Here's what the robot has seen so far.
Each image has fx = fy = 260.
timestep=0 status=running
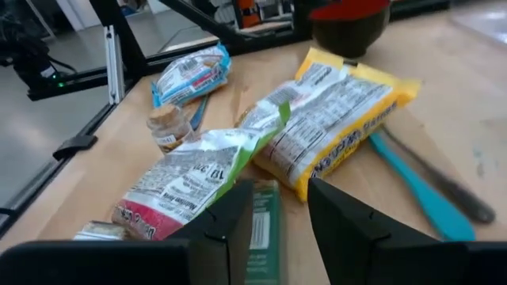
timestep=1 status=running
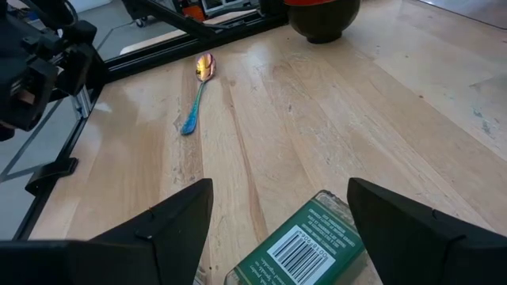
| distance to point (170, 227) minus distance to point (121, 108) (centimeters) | -33.2 |
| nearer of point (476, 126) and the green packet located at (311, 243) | green packet located at (311, 243) |
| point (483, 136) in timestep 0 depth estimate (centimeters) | 21.6 |
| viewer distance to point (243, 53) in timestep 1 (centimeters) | 44.0 |
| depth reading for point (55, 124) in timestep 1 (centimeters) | 41.9 |
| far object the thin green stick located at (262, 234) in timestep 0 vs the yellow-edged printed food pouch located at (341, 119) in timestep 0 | yellow-edged printed food pouch |
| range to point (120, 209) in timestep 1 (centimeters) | 24.8 |
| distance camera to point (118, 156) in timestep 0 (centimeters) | 32.4 |
